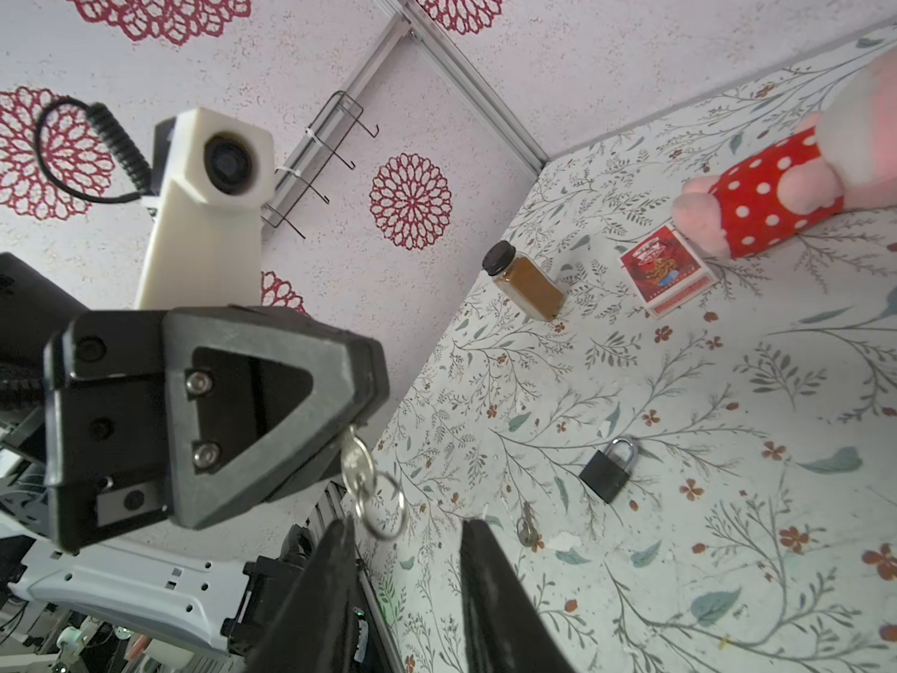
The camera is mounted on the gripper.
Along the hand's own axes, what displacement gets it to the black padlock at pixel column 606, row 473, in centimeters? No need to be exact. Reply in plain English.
Move 16 cm to the right, 17 cm down and 17 cm forward.
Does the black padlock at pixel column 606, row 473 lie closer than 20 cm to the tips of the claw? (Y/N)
N.
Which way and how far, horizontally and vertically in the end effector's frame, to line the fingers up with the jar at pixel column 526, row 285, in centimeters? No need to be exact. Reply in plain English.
To line the gripper up with the jar at pixel column 526, row 285 in its own frame, it should move 15 cm to the right and 11 cm down.
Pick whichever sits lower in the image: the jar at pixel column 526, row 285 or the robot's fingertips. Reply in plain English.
The robot's fingertips are lower in the image.
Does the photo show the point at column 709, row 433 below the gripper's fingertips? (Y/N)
N.
